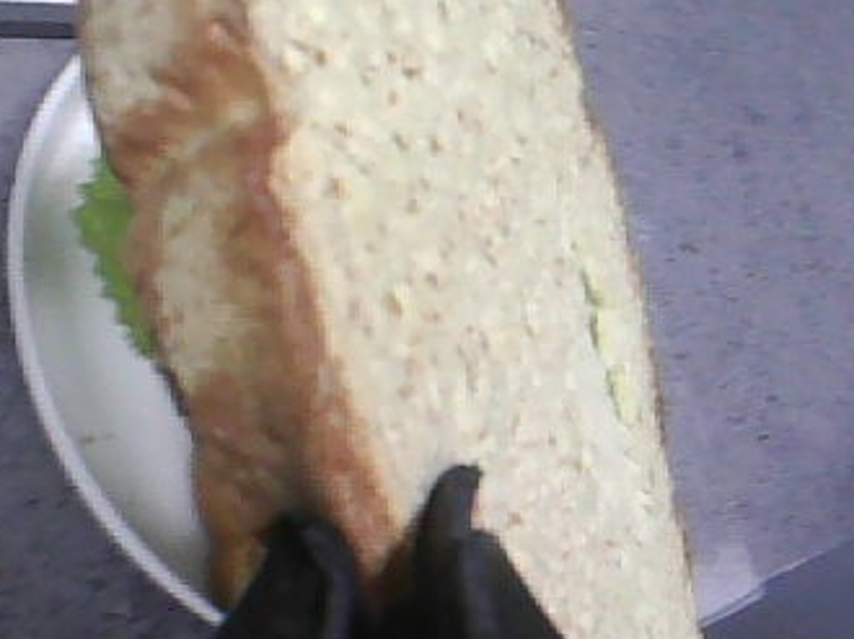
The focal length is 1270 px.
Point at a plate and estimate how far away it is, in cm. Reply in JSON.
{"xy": [117, 430], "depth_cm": 28.1}
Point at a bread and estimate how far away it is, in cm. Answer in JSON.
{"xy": [381, 257], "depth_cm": 11.6}
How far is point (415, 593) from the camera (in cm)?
11.0
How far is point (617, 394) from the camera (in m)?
0.16
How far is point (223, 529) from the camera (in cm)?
11.7
